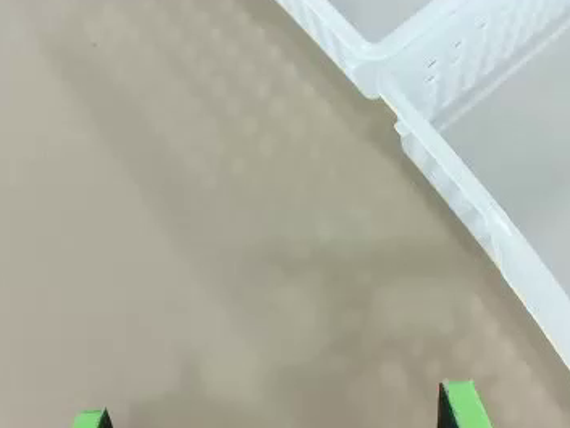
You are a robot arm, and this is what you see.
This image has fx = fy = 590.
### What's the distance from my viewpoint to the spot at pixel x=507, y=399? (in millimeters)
I'd estimate 229 millimetres.

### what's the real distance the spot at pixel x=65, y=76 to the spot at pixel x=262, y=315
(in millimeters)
My estimate is 155 millimetres.

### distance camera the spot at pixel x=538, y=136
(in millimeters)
Approximately 242 millimetres.

